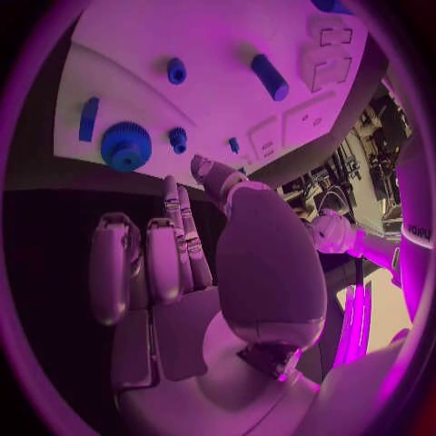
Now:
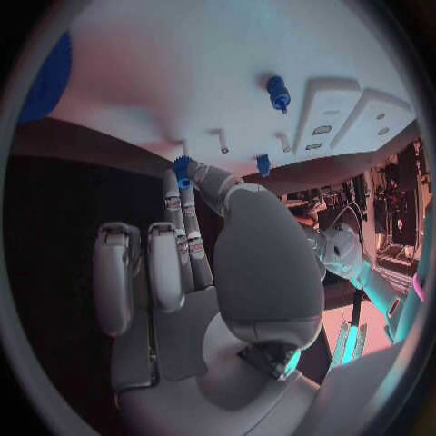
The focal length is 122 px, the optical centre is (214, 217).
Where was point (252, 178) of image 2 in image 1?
hidden
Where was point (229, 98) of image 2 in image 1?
[213, 152]
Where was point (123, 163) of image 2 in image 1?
[159, 192]
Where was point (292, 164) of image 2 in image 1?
[264, 167]
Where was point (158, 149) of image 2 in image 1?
[180, 181]
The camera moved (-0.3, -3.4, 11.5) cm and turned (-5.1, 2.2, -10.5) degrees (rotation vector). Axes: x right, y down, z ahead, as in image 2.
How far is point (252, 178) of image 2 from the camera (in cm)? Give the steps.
Same point in image 1: hidden, so can't triangulate
Depth: about 27.7 cm
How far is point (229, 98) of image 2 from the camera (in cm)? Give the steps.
Same point in image 1: (213, 152)
Lens distortion: too large to triangulate
Depth: about 7.6 cm
